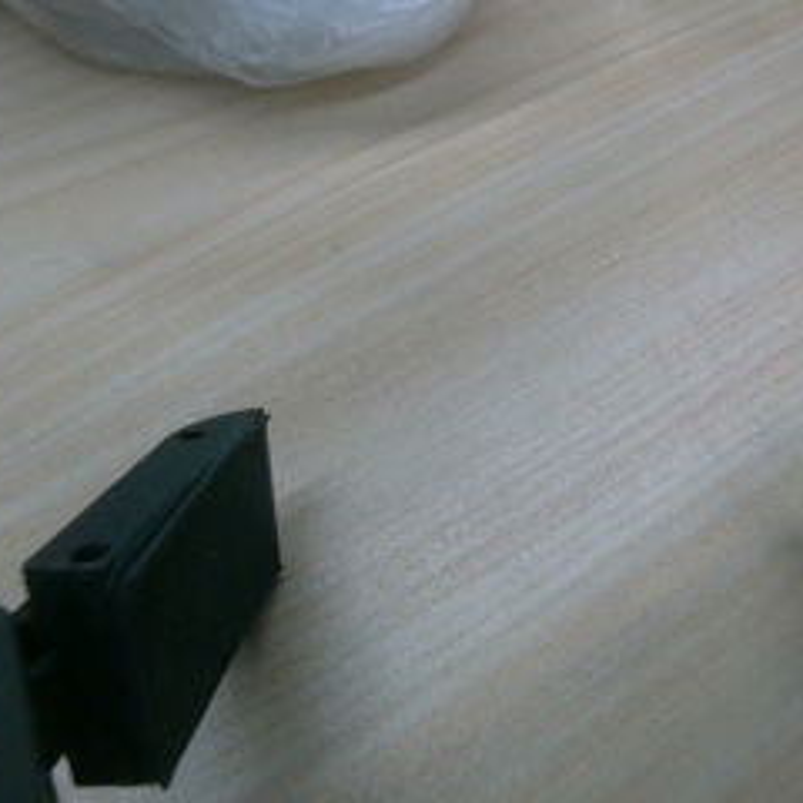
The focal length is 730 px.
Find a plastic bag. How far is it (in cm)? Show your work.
Pixel: (276, 41)
Edge pixels: (61, 43), (439, 43)
Apparent span = 439 − 61 = 378 px
Physical span ≈ 8.0 cm
Depth = focal length × physical span ÷ apparent span = 730 × 8.0 ÷ 378 = 15.4 cm
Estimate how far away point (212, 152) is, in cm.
14.2
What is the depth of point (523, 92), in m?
0.15
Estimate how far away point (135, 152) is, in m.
0.14
